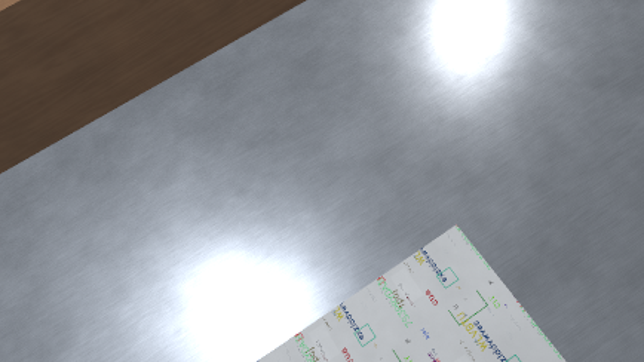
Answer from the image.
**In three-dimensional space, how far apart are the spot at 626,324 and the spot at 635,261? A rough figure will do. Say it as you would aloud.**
Five centimetres.

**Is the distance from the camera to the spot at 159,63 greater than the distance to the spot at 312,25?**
Yes.

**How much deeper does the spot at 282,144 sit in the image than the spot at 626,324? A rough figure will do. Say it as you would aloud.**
Fifteen centimetres.

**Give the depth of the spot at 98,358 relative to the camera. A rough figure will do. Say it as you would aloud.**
Thirty-nine centimetres.

